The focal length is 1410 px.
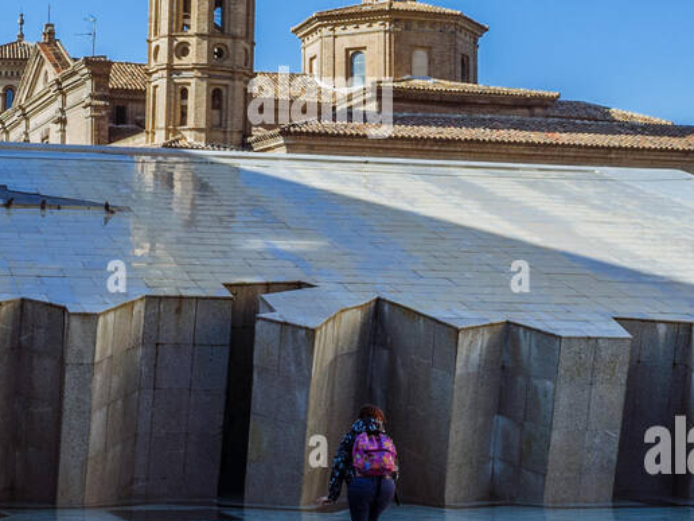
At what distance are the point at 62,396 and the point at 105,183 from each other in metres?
7.97

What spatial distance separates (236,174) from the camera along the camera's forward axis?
2674 centimetres

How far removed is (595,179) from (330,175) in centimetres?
602

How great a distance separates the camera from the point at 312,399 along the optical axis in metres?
17.7

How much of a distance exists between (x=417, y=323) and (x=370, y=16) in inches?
2410

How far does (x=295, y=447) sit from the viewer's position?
17716mm

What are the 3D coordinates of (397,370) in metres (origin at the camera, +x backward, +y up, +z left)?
(-18.97, -1.46, -0.67)

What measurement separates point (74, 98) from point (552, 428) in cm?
6131

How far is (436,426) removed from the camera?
60.1 ft

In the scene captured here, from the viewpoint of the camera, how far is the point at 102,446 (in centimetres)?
1768

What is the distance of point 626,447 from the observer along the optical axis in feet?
64.5

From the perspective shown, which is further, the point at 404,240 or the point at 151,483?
the point at 404,240

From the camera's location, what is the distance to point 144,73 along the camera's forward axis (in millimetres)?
76106

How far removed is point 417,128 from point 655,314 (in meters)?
41.3

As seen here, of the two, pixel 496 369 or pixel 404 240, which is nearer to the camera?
pixel 496 369

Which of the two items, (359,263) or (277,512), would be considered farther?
(359,263)

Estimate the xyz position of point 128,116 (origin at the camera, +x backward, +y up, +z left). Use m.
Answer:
(-75.13, 7.71, 11.72)

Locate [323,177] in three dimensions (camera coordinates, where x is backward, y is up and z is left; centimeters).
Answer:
(-2701, 160, 46)

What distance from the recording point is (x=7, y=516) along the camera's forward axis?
1627cm

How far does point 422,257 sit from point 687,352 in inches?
169

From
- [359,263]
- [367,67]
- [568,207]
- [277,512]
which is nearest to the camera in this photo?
[277,512]

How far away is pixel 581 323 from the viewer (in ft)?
61.4

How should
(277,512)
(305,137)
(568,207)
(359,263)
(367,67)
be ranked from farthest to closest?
(367,67), (305,137), (568,207), (359,263), (277,512)
